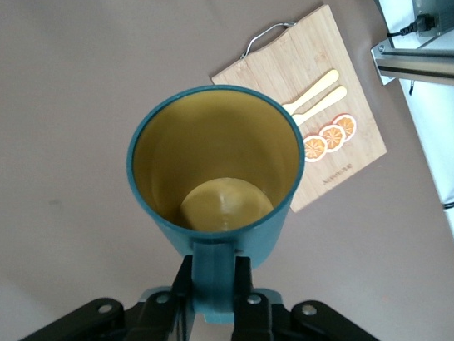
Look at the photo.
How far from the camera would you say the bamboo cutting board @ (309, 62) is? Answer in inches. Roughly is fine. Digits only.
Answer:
23
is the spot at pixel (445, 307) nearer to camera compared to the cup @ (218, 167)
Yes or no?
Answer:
No
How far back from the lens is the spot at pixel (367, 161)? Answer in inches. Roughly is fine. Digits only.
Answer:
27
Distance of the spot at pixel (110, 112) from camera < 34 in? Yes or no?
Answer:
Yes
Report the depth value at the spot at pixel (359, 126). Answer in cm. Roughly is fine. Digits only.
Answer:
64
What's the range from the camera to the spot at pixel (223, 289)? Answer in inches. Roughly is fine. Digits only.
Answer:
5
